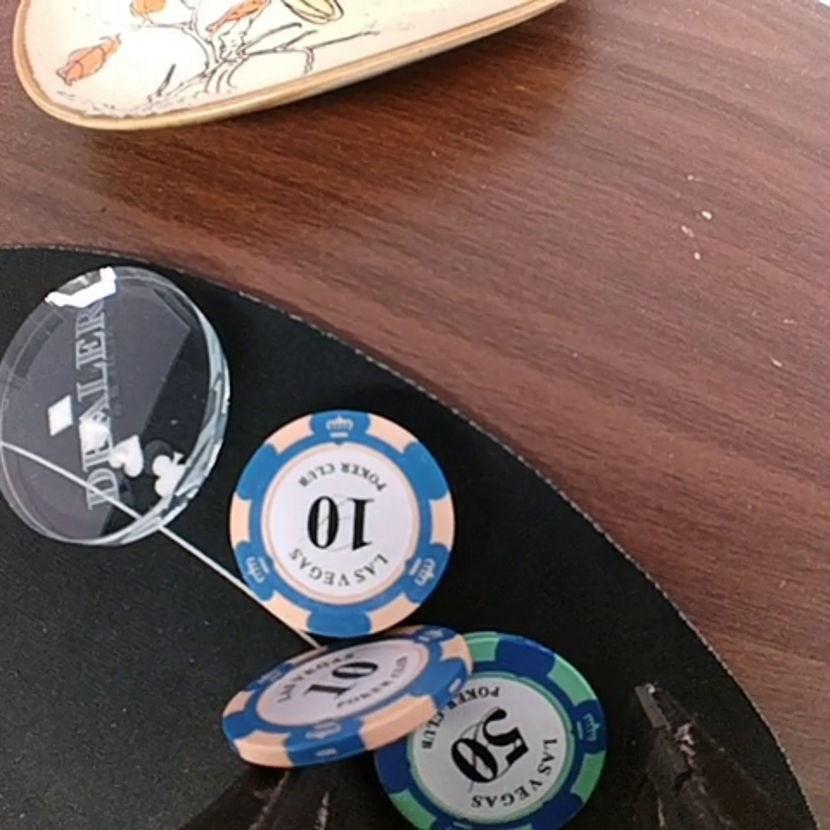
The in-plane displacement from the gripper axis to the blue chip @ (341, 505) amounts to 2.6cm left and 3.3cm up.
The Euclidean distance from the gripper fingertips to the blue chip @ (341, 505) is 4.7cm.
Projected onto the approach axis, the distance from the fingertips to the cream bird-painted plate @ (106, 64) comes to 9.3cm.
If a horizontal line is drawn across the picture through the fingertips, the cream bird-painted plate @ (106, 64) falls above it.
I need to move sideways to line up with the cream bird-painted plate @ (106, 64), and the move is 11.2cm left.
